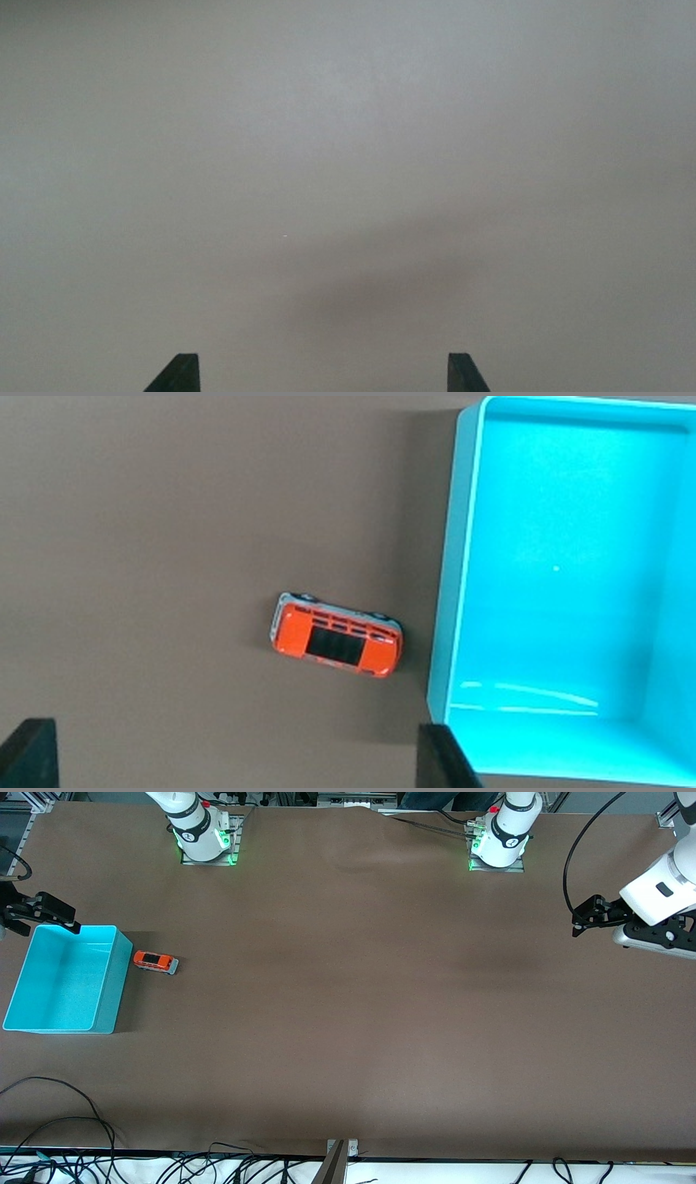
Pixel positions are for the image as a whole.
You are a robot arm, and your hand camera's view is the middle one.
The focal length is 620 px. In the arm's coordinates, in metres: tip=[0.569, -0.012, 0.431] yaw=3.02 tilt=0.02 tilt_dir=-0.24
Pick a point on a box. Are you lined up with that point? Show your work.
Box: pixel (457, 560)
Going straight down, the gripper lands at: (278, 524)
Error right in the image: about 0.154 m
Error up in the image: about -0.023 m
Image right, in the arm's axes = (cos(yaw), sin(yaw)) = (cos(3.02), sin(3.02)) = (-0.993, 0.121)
Image up, in the arm's axes = (-sin(yaw), cos(yaw)) = (-0.121, -0.993)
Move = error right * image right + error up * image up = 0.154 * (-0.993, 0.121) + (-0.023) * (-0.121, -0.993) = (-0.150, 0.041) m
New position = tip + move = (0.569, -0.012) + (-0.150, 0.041) = (0.419, 0.029) m
Length of the move = sqrt((-0.150)^2 + 0.041^2) = 0.156 m
Lined up (within 0.02 m)? 0.156 >= 0.02, so no
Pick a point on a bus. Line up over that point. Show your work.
Bus: pixel (338, 638)
Going straight down, the gripper lands at: (278, 524)
Error right in the image: about 0.054 m
Error up in the image: about -0.097 m
Image right, in the arm's axes = (cos(yaw), sin(yaw)) = (cos(3.02), sin(3.02)) = (-0.993, 0.121)
Image up, in the arm's axes = (-sin(yaw), cos(yaw)) = (-0.121, -0.993)
Move = error right * image right + error up * image up = 0.054 * (-0.993, 0.121) + (-0.097) * (-0.121, -0.993) = (-0.042, 0.103) m
New position = tip + move = (0.569, -0.012) + (-0.042, 0.103) = (0.527, 0.091) m
Length of the move = sqrt((-0.042)^2 + 0.103^2) = 0.111 m
Lined up before moving (within 0.02 m)? 0.111 >= 0.02, so no
